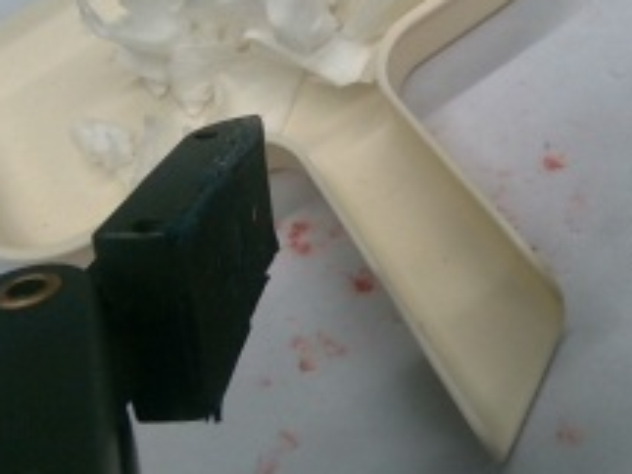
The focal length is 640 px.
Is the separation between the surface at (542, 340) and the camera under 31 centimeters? Yes
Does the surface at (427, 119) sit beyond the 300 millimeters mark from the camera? No
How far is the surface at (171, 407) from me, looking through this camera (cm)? It's about 9 centimeters away.
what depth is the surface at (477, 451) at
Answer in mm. Looks like 125 millimeters.
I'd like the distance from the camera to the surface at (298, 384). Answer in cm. I'd say 14 centimeters.
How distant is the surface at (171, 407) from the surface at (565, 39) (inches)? approx 5 inches
